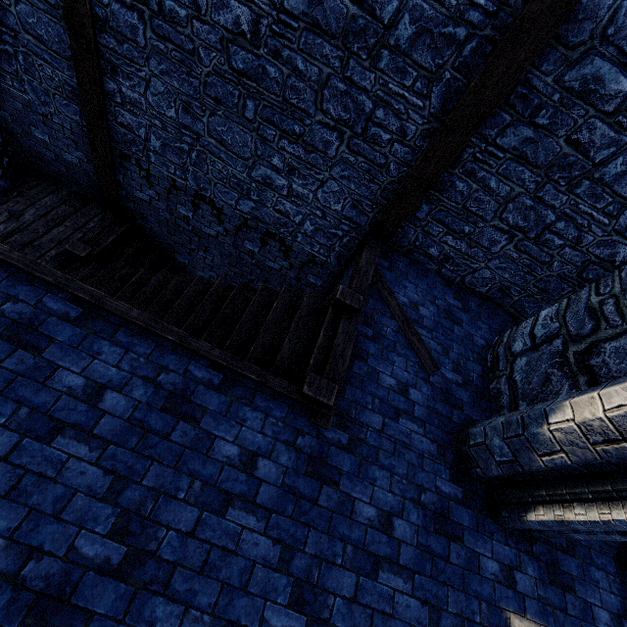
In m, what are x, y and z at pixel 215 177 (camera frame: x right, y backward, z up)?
(-1.76, -5.61, 2.43)

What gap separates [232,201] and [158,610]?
558 cm

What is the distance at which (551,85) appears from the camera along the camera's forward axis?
3451 millimetres

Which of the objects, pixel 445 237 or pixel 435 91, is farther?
pixel 445 237

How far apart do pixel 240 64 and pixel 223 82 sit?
1.23 feet

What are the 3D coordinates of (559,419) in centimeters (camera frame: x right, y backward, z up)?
(224, -285, -97)

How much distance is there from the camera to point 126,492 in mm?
2490

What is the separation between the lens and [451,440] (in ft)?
12.8

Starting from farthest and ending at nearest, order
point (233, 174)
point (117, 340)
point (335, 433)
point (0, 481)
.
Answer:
point (233, 174), point (335, 433), point (117, 340), point (0, 481)

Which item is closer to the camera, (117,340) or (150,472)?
(150,472)

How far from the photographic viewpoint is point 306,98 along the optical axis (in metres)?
4.25

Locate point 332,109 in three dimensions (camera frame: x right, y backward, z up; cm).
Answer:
(26, -425, 277)

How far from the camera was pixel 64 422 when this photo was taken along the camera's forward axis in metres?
2.57

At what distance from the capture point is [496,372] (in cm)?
465

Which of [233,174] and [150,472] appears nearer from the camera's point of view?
[150,472]

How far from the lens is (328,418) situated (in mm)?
3377

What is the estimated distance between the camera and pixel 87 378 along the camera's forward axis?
2.79m

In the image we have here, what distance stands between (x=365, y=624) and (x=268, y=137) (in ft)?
19.1

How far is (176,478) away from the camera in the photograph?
2658 mm

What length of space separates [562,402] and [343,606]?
266 cm

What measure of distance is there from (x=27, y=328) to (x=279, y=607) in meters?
3.20

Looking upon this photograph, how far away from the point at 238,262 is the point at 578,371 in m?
6.12

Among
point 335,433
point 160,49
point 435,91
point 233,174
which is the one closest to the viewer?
point 335,433
